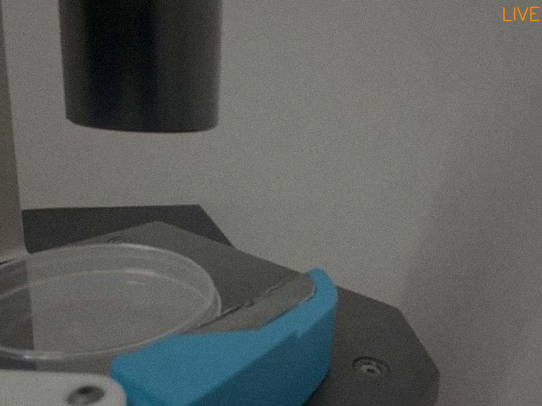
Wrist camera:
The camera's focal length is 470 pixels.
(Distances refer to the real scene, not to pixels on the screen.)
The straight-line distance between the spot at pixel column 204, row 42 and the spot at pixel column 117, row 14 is 23 mm.
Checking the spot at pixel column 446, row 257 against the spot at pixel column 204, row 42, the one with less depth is the spot at pixel column 204, row 42.
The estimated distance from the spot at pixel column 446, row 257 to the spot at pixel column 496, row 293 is 37 mm.
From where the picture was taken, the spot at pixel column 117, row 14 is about 116 mm away.
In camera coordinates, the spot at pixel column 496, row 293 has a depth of 277 mm.
